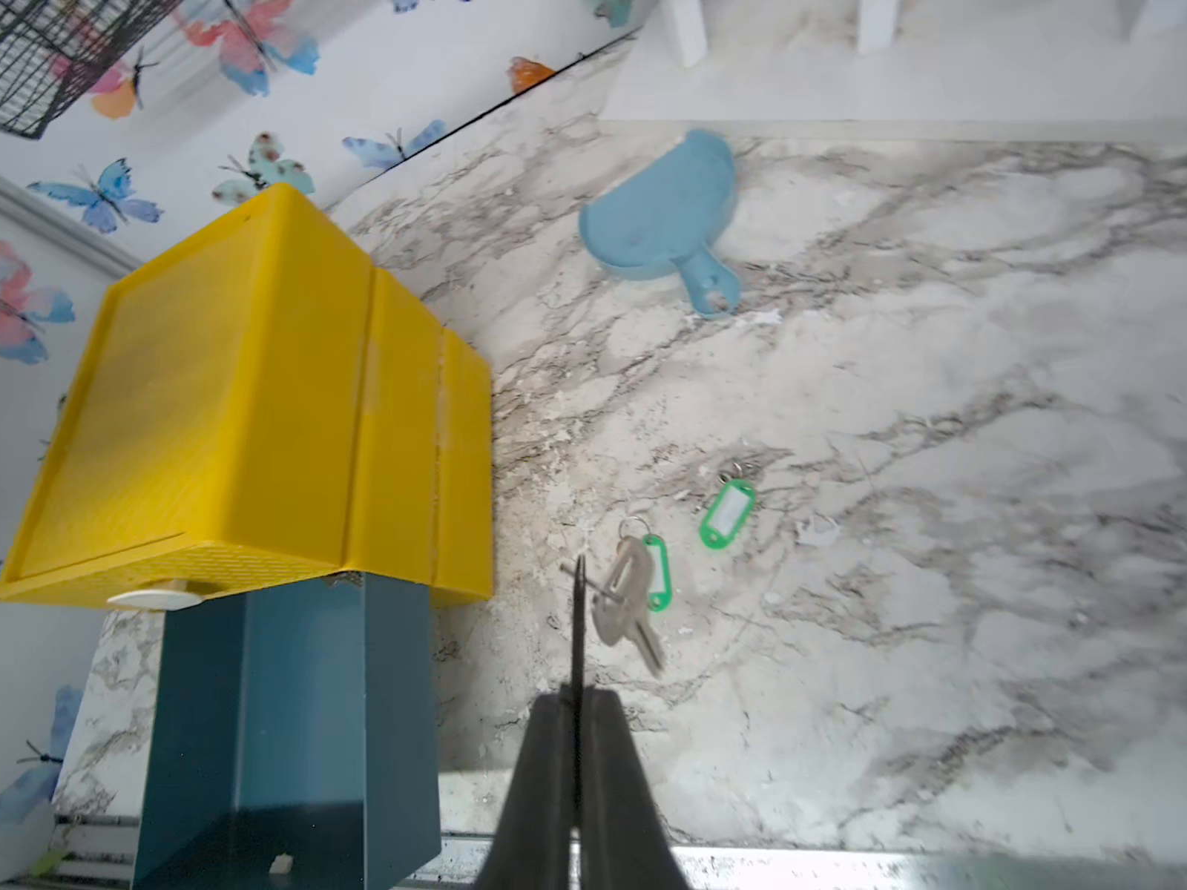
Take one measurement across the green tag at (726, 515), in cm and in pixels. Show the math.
Physical span ≈ 4.9 cm
Opposite edges: (708, 547), (747, 482)
Apparent span = √((747 − 708)² + (547 − 482)²) = 76 px
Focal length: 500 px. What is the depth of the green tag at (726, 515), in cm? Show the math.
Distance = focal length × physical span ÷ apparent span = 500 × 4.9 ÷ 76 = 32.2 cm
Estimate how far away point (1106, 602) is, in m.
0.25
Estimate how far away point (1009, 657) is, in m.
0.26
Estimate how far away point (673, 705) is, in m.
0.32
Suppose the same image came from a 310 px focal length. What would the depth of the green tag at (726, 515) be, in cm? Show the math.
Distance = focal length × physical span ÷ apparent span = 310 × 4.9 ÷ 76 = 20.0 cm
